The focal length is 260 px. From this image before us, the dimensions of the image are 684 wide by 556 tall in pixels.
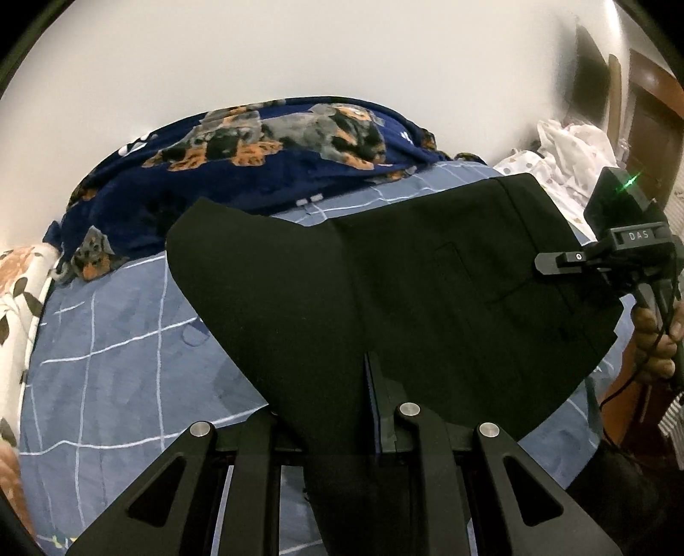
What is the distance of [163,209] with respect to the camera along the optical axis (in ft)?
0.99

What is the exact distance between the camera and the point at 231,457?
61 mm

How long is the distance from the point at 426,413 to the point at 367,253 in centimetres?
12.1

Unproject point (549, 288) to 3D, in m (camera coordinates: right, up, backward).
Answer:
(0.152, 0.001, -0.149)

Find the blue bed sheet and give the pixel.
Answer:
[107, 342]

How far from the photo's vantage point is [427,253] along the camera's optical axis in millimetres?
176

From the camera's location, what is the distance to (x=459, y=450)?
0.200 ft

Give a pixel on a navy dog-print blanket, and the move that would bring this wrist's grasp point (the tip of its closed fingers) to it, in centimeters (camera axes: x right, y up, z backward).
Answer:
(278, 149), offset (-9.6, 24.3, -21.5)

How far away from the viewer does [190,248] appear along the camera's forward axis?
11.3 centimetres

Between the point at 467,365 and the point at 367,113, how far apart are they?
50.2 cm

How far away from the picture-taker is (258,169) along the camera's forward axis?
1.115 ft

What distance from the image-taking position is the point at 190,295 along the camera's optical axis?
103 millimetres

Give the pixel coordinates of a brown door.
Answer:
(654, 119)

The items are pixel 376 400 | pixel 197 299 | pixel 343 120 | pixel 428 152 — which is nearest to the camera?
pixel 376 400

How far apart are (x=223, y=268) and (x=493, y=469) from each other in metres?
0.13

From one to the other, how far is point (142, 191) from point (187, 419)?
32.1 centimetres

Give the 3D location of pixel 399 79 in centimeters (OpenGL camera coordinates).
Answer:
(13.9, 51.0, -48.0)

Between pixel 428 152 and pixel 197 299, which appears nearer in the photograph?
pixel 197 299

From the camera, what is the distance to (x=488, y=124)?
0.68 m

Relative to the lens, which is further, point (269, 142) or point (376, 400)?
point (269, 142)

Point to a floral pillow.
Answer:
(21,299)
